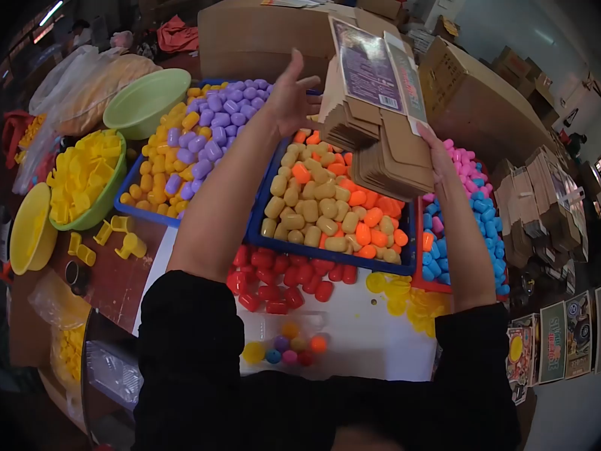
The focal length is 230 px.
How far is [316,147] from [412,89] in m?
0.33

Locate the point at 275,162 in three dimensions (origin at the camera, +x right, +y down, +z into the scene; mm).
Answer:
(-61, -150, 539)

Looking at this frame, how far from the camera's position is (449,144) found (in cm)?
65.2

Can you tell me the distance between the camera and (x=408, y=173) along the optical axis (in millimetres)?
307

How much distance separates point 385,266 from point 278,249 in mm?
230

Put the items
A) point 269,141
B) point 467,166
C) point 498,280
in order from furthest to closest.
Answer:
point 467,166
point 498,280
point 269,141

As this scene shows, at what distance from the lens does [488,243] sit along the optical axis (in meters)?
0.47

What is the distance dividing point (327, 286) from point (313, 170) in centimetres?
26.8

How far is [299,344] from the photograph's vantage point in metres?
0.40

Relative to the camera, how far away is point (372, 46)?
0.30m

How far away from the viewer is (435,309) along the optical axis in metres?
0.48

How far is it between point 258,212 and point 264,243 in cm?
6.4

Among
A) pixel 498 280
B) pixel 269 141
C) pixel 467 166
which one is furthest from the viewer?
pixel 467 166

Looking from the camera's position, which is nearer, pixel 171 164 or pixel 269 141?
pixel 269 141

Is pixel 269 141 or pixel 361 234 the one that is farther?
pixel 361 234

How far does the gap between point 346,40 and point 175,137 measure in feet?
1.40

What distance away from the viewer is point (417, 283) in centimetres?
47.3

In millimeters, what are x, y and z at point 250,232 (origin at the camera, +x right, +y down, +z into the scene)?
(-102, 15, 461)

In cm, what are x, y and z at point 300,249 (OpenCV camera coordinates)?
(0.0, 5.0, 47.5)

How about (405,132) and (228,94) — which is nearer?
(405,132)

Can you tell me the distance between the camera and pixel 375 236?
476 millimetres

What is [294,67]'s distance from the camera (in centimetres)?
25.6

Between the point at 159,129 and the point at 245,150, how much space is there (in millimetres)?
436
